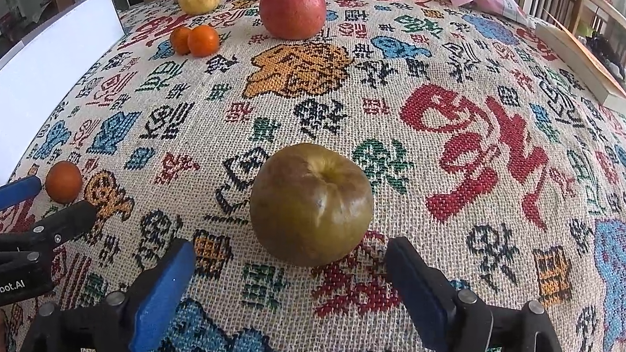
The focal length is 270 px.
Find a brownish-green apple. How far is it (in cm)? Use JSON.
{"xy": [311, 204], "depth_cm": 8.8}
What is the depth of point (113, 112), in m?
0.212
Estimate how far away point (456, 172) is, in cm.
13.5
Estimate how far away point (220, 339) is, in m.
0.094
